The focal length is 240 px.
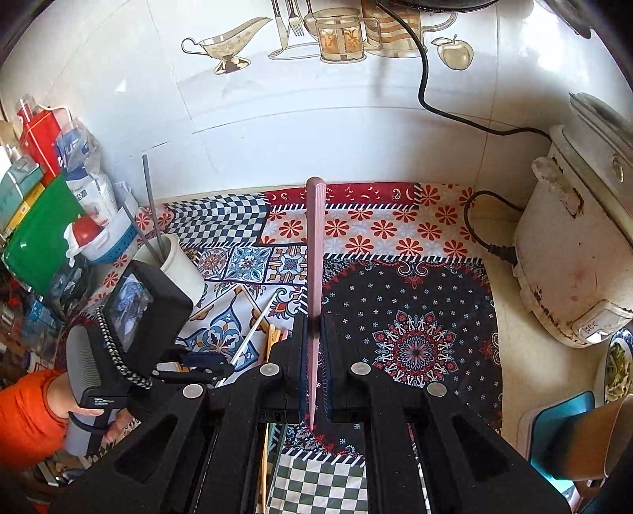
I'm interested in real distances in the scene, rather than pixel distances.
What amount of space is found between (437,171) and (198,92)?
37.4 cm

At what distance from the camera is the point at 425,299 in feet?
0.920

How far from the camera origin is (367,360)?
252 millimetres

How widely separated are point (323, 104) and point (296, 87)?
0.142ft

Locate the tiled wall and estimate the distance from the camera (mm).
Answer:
(317, 130), 306 mm

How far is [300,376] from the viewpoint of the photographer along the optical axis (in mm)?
78

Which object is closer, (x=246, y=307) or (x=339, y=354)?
(x=339, y=354)

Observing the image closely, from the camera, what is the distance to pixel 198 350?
29.1 centimetres

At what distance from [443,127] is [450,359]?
0.958 ft

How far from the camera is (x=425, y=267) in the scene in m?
0.306

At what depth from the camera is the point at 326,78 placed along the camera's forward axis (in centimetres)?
24.0

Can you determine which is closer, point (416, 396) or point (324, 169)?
point (416, 396)

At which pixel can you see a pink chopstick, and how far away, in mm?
(315,253), 101 mm

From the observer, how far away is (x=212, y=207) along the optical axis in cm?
44.4

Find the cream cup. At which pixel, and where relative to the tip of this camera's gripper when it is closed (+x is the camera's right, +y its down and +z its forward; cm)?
[178,264], offset (-17.2, -3.2, 15.7)

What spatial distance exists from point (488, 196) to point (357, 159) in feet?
0.702

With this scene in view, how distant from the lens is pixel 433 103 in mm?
233

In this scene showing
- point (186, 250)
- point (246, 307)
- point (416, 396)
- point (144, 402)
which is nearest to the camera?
point (416, 396)

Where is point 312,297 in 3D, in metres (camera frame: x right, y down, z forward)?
(0.002, 0.017, 0.113)

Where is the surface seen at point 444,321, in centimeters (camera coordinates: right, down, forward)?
(16.3, 7.3, 25.8)
